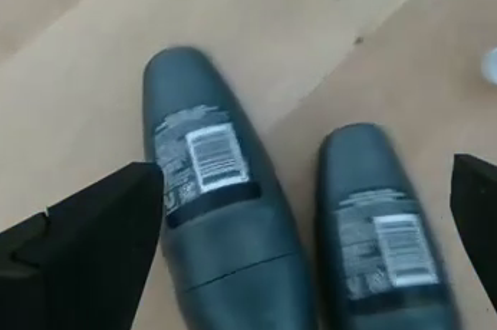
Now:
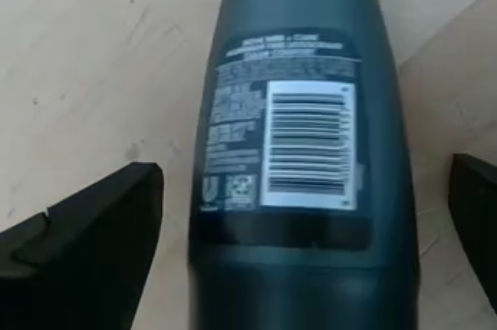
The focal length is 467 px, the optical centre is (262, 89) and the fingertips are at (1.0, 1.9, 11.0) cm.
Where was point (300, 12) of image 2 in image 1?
[191, 96]
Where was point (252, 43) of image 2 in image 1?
[170, 118]
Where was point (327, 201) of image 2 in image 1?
[234, 180]
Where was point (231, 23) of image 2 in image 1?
[154, 111]
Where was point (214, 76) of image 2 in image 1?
[152, 142]
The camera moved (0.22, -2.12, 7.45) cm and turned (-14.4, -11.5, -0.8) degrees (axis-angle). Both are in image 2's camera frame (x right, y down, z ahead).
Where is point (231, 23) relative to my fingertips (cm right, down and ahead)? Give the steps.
Match in image 1: (154, 111)
Lens distortion: small
Without the rotation = (154, 111) rotated by (14.4, 11.5, 0.8) degrees = (249, -8)
Disparity in y = -8 - 23 = -31 px
Pixels from centre = -8 - 89 = -97 px
Depth = (focal length · move down - pixels from centre · move ahead) / disparity = (467 · (-2.12) - (-97) · 7.45) / (-31) = (-990.04 - (-722.65)) / (-31) = -267.39 / (-31) = 8.6 cm
Right of the camera = (x - centre x) · depth / focal length = (231 - 262) · 8.6 / 467 = -0.6 cm
Down from the camera = (y - centre y) · depth / focal length = (23 - 89) · 8.6 / 467 = -1.2 cm
From the fingertips = (right, down, depth) - fingertips = (-0.6, -1.2, 8.6) - (1.0, 1.9, 11.0) = (-1.6, -3.1, -2.4) cm
Would closing now pinch that exact spot? no
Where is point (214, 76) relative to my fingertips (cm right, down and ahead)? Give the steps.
Match in image 1: (152, 142)
Lens distortion: small
Without the rotation = (152, 142) rotated by (14.4, 11.5, 0.8) degrees = (248, 23)
Disparity in y = 23 - 76 = -53 px
Pixels from centre = 23 - 89 = -66 px
Depth = (focal length · move down - pixels from centre · move ahead) / disparity = (467 · (-2.12) - (-66) · 7.45) / (-53) = (-990.04 - (-491.7)) / (-53) = -498.34 / (-53) = 9.4 cm
Right of the camera = (x - centre x) · depth / focal length = (214 - 262) · 9.4 / 467 = -1.0 cm
Down from the camera = (y - centre y) · depth / focal length = (76 - 89) · 9.4 / 467 = -0.3 cm
From the fingertips = (right, down, depth) - fingertips = (-1.0, -0.3, 9.4) - (1.0, 1.9, 11.0) = (-2.0, -2.2, -1.6) cm
Would closing now pinch that exact spot? no
